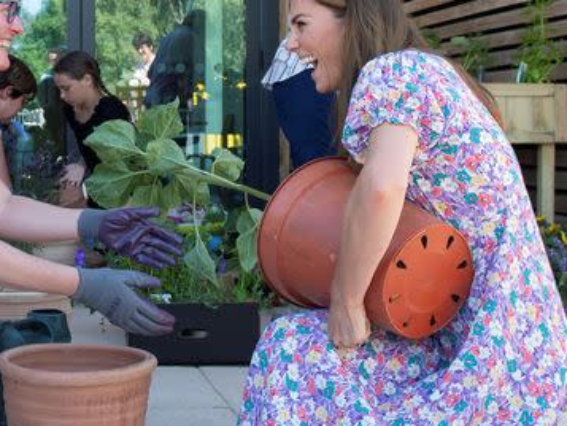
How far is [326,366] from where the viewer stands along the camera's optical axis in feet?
7.92

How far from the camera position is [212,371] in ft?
13.5

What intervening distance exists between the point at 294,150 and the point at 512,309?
2.32 metres

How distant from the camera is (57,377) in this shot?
8.05ft

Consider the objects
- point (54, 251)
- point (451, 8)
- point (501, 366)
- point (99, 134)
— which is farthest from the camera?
point (451, 8)

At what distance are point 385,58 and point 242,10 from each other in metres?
4.55

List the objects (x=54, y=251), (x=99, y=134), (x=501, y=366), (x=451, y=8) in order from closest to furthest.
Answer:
(x=501, y=366) < (x=99, y=134) < (x=54, y=251) < (x=451, y=8)

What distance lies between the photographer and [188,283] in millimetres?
4269

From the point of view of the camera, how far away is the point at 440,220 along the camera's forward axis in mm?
2433

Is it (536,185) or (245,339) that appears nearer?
(245,339)

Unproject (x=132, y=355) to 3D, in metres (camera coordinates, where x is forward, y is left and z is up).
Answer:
(2.71, 0.33, -0.31)

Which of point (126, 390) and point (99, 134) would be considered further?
point (99, 134)

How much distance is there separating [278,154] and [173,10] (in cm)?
97

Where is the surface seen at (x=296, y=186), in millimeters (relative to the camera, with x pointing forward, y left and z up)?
(2548, -25, 53)

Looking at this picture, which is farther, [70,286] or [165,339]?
[165,339]

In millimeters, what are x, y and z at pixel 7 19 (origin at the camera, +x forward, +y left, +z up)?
(2629, 589, 412)

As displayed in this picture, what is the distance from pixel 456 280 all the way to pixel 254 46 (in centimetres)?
451

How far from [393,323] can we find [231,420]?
1.19 metres

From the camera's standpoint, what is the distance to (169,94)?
22.2 ft

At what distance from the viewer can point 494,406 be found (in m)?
2.35

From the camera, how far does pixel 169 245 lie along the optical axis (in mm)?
2710

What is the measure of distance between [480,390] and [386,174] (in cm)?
44

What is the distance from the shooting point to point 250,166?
22.3 ft
